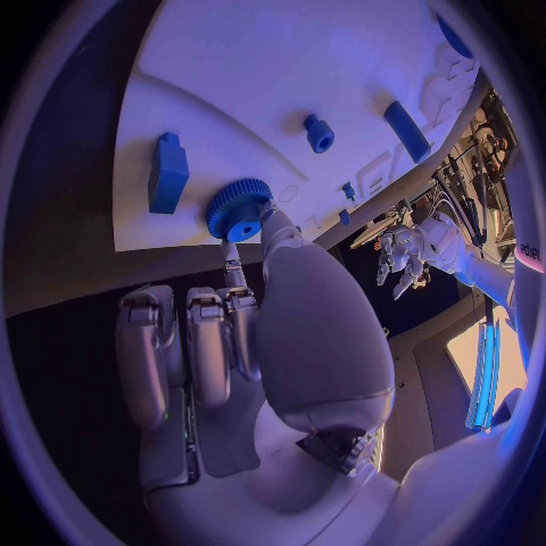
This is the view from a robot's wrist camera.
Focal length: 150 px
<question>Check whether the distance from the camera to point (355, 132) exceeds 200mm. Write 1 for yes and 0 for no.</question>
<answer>0</answer>
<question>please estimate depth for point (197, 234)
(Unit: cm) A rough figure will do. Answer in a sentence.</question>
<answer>The estimated depth of point (197, 234) from the camera is 14cm.</answer>
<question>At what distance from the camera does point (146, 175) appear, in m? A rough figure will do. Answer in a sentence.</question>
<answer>The camera is separated from point (146, 175) by 0.06m.</answer>
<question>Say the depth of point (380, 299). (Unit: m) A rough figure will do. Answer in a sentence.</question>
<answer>The depth of point (380, 299) is 2.36m.</answer>
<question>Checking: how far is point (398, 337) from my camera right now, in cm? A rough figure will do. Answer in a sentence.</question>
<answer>Looking through the camera, point (398, 337) is about 211cm away.</answer>
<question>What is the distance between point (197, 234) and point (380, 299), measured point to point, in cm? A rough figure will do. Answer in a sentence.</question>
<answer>The straight-line distance between point (197, 234) and point (380, 299) is 309cm.</answer>
